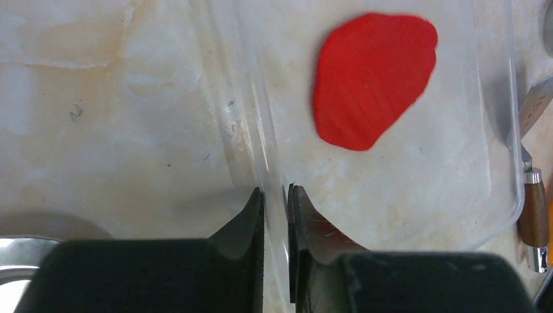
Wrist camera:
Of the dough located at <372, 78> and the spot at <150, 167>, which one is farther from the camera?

The dough located at <372, 78>.

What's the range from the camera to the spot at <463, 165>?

26 cm.

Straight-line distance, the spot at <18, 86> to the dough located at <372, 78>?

18 cm.

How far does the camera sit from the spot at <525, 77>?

30 cm.

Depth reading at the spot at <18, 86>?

10 cm.

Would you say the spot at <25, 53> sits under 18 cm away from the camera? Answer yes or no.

Yes.

